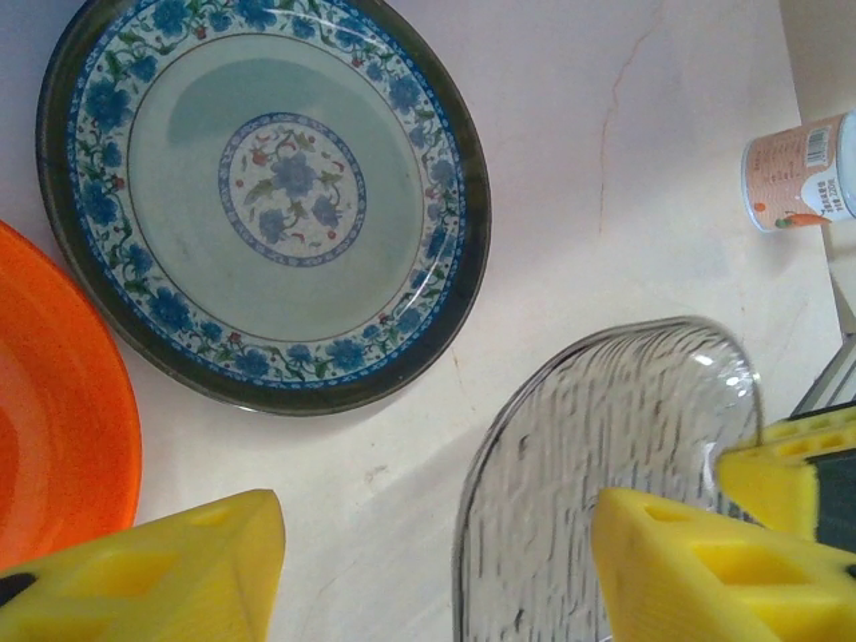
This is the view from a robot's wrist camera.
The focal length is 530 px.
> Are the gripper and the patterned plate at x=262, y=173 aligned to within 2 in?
no
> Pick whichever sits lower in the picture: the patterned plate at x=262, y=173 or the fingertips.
the fingertips
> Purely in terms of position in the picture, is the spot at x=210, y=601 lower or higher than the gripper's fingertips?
lower
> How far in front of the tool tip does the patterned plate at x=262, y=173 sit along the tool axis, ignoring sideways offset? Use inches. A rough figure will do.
4 in
